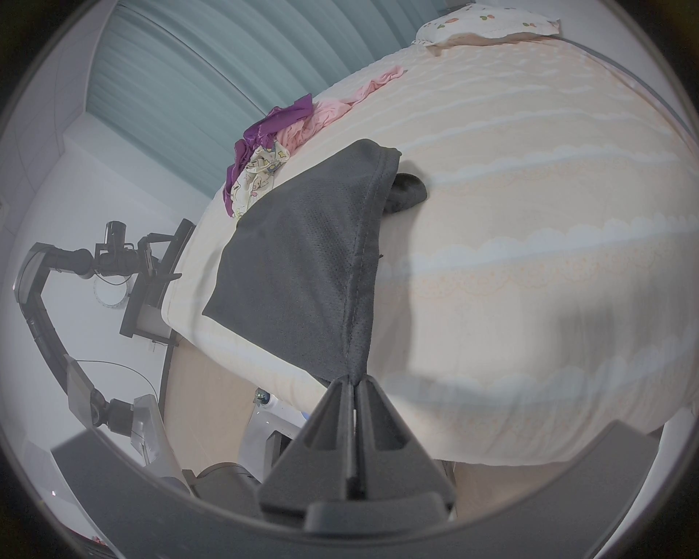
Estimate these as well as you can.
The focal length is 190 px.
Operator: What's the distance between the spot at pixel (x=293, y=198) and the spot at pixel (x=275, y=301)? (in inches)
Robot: 3.5 in or so.
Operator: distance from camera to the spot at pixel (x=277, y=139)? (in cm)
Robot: I'd say 37.2 cm.
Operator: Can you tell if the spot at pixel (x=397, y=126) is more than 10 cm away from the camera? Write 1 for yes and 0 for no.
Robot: 1
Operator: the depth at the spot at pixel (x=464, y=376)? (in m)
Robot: Looks like 0.081 m.
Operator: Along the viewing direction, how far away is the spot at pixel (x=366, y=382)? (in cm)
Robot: It's 7.8 cm away.
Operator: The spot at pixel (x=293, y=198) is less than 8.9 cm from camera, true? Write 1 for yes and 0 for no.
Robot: 0
